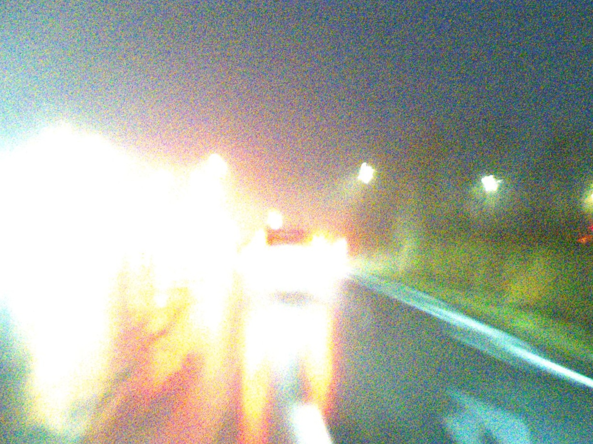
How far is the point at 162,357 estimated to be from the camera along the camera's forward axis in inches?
362

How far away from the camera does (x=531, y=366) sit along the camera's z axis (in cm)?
858

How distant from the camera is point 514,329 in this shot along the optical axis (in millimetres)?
12225

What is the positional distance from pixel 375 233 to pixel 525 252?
15.8 meters

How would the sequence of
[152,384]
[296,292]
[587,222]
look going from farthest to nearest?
[587,222], [296,292], [152,384]

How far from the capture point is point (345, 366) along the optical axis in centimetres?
872

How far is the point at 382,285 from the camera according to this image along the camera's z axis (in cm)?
1958

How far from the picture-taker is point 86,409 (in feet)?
21.8

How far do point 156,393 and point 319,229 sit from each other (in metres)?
8.97

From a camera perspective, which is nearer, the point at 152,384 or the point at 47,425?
the point at 47,425

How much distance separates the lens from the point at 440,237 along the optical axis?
2798 centimetres

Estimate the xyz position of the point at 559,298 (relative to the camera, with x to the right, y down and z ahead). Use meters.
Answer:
(6.28, 1.73, 18.39)

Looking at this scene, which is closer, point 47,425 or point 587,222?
point 47,425

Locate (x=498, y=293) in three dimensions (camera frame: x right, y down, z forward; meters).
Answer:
(4.96, 1.67, 18.98)

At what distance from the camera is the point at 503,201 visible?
22340 millimetres

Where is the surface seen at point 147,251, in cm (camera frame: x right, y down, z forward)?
(-1231, 230, 6554)

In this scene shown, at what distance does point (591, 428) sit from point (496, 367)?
2482 millimetres

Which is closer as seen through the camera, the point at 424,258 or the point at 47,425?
the point at 47,425

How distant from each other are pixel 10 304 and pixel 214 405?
88.8 feet

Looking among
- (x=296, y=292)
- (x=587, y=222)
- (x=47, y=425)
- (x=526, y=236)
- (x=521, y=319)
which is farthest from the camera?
(x=526, y=236)

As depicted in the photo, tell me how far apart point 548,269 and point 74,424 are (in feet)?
50.3

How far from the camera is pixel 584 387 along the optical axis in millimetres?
8012

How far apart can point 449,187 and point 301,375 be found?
16157 millimetres
